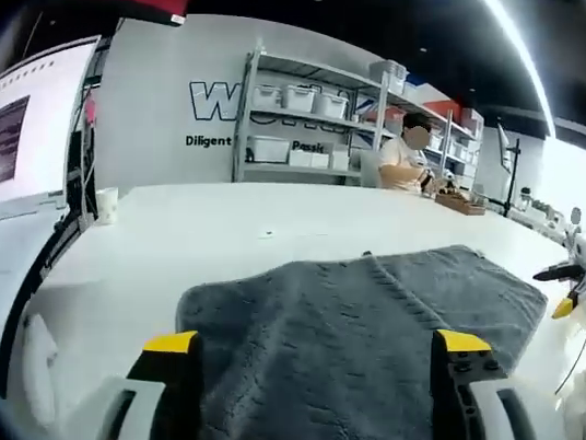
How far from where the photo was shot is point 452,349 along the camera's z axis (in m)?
0.067

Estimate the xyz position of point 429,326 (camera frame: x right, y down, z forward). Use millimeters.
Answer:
(178, 141, 243)

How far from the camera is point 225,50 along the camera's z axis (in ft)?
6.819

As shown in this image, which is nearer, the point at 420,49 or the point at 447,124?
the point at 420,49

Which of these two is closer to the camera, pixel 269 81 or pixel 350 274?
pixel 350 274

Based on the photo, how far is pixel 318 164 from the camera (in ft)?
8.638

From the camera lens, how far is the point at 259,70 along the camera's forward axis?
2.265 meters

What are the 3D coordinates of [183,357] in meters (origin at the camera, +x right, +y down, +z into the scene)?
(-0.050, 0.058, 0.079)

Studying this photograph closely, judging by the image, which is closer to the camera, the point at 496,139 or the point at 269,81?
the point at 269,81

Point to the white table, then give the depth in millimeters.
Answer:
[212,233], 475 millimeters

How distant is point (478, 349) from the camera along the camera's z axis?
0.062 meters

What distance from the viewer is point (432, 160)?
3236 mm

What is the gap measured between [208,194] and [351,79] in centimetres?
235.8

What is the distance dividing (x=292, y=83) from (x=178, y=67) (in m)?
1.394

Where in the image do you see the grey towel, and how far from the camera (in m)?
(365,332), 0.240 m

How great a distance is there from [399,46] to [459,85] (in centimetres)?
175.5

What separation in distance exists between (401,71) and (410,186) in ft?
6.867

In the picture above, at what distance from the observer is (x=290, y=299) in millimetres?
290

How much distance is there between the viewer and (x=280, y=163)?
2.432 metres
